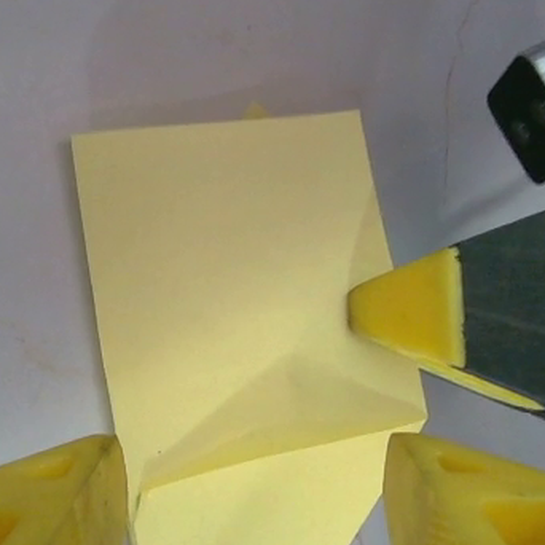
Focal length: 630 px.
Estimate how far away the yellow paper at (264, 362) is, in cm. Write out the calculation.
Actual span ≈ 8.2 cm
Opposite edges: (109, 388), (370, 345)
Span in the image = √((370 − 109)² + (388 − 345)²) = 265 px
Depth = focal length × actual span ÷ span in the image = 630 × 8.2 ÷ 265 = 19.5 cm
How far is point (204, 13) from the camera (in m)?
0.21
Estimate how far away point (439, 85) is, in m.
0.29
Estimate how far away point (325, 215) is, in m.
0.20
